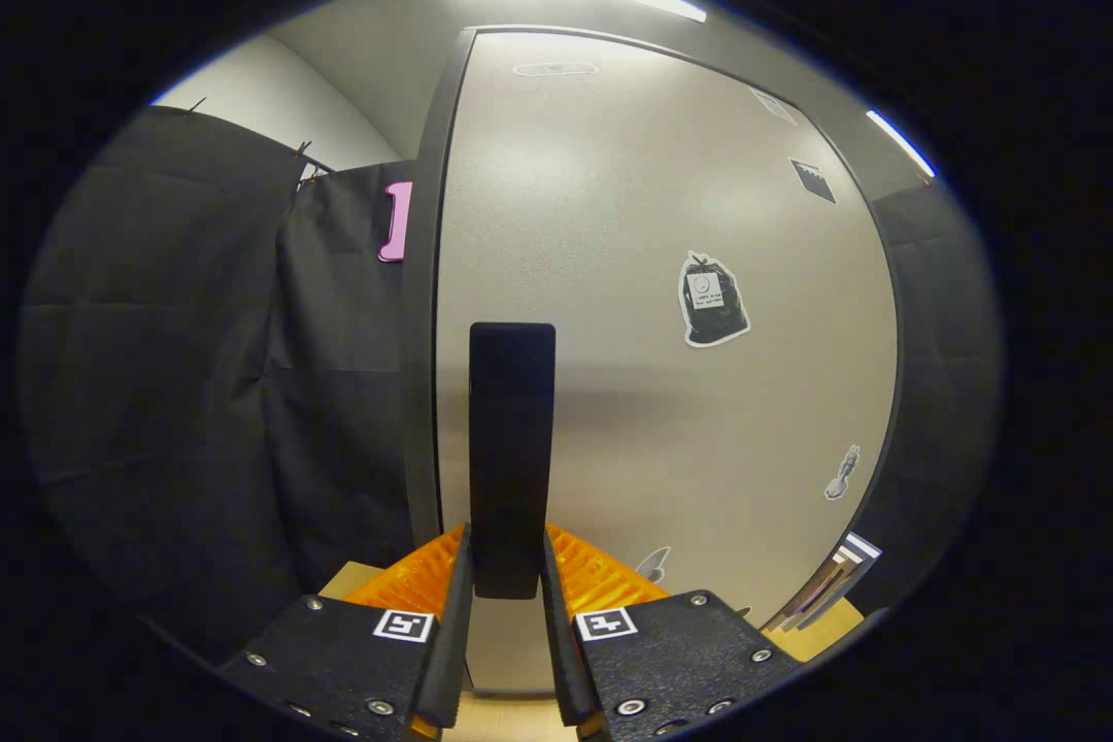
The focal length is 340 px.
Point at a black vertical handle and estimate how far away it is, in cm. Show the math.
Pixel: (509, 343)
Opposite edges: (470, 460), (549, 460)
Size in the image = 549 - 470 = 79 px
Real size ~ 2.8 cm
Distance from the camera = focal length * real size / size in the image = 340 * 2.8 / 79 = 12.1 cm
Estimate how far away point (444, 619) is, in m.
0.068
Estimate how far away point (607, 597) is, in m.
0.077
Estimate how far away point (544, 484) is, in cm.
11.7
